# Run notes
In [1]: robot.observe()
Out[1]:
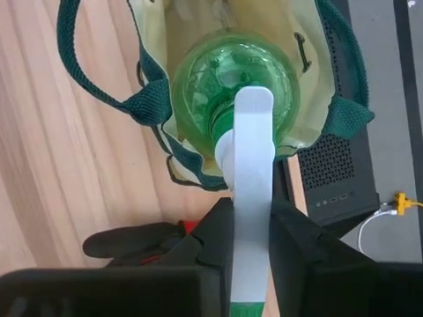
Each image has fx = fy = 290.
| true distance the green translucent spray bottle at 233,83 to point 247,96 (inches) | 3 |
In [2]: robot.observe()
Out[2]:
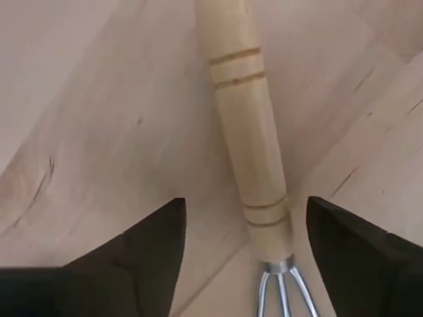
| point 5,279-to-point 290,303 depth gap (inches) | 4 |
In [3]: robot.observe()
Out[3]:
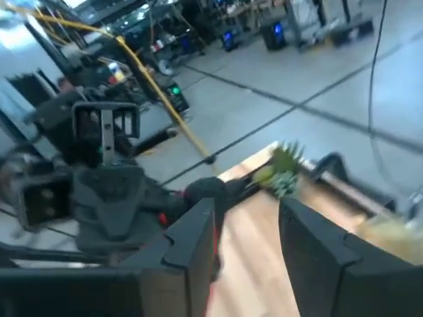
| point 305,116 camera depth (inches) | 113 |
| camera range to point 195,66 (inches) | 267 |
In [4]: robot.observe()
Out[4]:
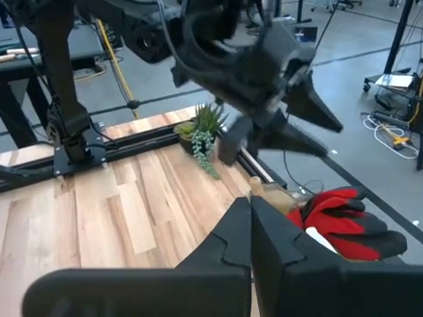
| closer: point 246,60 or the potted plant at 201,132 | point 246,60 |
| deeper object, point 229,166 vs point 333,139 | point 333,139 |
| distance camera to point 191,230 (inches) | 22 |
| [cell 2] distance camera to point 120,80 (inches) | 4 |
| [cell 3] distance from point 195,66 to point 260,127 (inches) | 166 |
